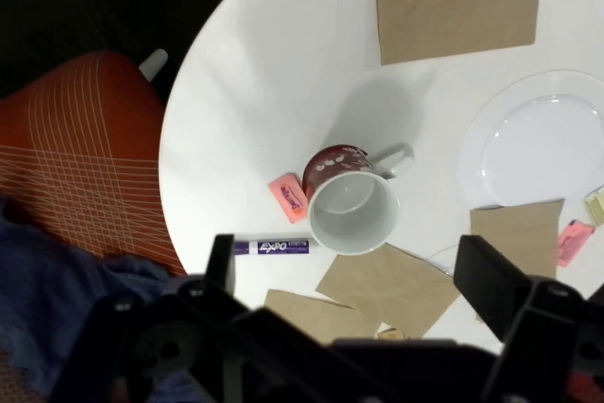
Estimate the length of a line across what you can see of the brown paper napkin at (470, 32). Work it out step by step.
Physical size ≈ 16.2 cm
Edge pixels: (378, 32), (535, 32)
Size in pixels = 535 - 378 = 157 px
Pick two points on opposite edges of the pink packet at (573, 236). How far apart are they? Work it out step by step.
Physical size ≈ 5.2 cm
Edge pixels: (558, 257), (584, 223)
Size in pixels = √((584 - 558)² + (257 - 223)²) = 43 px
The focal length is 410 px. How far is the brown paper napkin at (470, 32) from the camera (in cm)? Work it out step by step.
Distance = focal length × physical size / size in pixels = 410 × 16.2 / 157 = 42.3 cm
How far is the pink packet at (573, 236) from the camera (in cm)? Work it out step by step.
Distance = focal length × physical size / size in pixels = 410 × 5.2 / 43 = 49.6 cm
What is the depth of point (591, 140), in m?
0.47
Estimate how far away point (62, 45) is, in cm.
110.4
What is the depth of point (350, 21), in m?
0.42
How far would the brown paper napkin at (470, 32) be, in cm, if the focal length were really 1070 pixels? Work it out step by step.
Distance = focal length × physical size / size in pixels = 1070 × 16.2 / 157 = 110.4 cm
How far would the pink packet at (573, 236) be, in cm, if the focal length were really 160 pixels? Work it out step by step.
Distance = focal length × physical size / size in pixels = 160 × 5.2 / 43 = 19.3 cm
